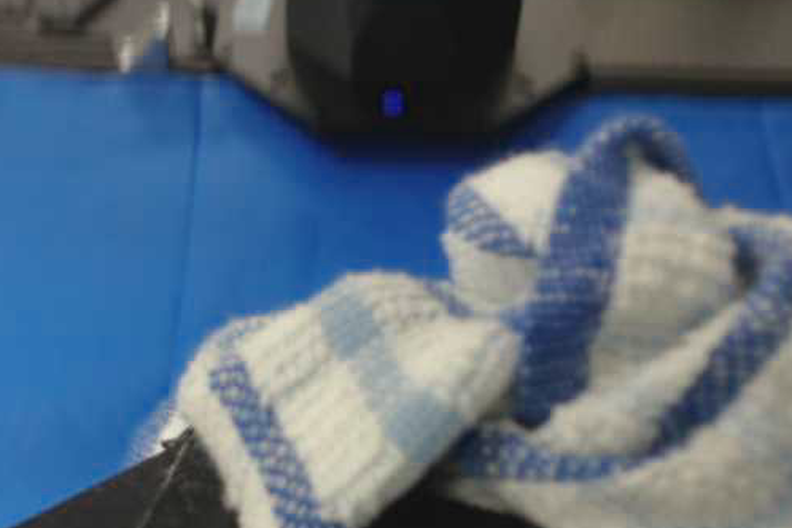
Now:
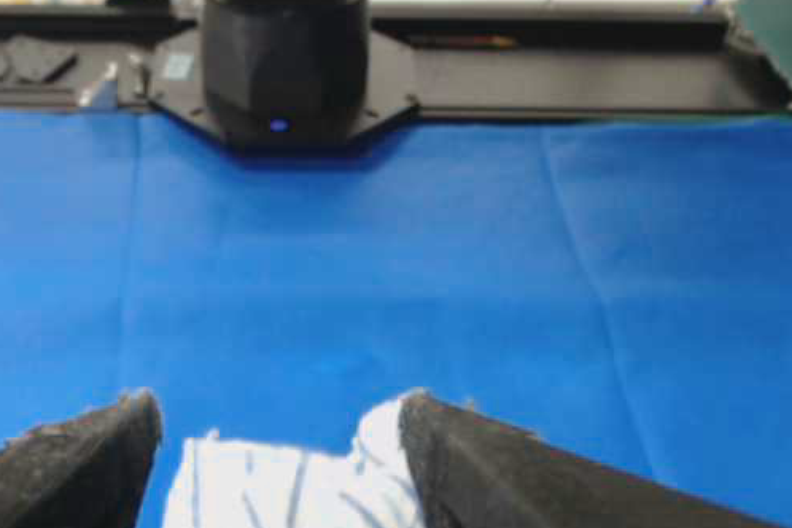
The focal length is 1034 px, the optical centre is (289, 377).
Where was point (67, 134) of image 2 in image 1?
[103, 104]
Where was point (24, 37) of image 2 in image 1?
out of view
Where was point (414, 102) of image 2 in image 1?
[582, 64]
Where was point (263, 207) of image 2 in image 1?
[371, 229]
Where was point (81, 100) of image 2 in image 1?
[122, 52]
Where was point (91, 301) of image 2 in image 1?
[130, 387]
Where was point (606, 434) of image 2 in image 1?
out of view
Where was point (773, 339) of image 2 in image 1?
out of view
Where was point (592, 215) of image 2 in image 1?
out of view
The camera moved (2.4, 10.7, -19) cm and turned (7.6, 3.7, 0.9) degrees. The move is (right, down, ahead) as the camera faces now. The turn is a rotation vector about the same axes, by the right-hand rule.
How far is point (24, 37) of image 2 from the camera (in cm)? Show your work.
In image 1: out of view, so can't triangulate
Depth by eye ≈ 87.1 cm
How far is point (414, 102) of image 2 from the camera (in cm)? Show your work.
In image 1: (582, 64)
Lens distortion: small
With the camera's turn undone = (582, 64) rotated by (-7.6, -3.7, -0.9) degrees = (500, 209)
Disparity in y = 209 - 102 = 107 px
Pixels from centre = 209 - 377 = -168 px
Depth = (focal length · move down - pixels from centre · move ahead) / disparity = (1034 · 10.7 - (-168) · (-19)) / 107 = (11063.8 - 3192) / 107 = 7871.8 / 107 = 73.6 cm
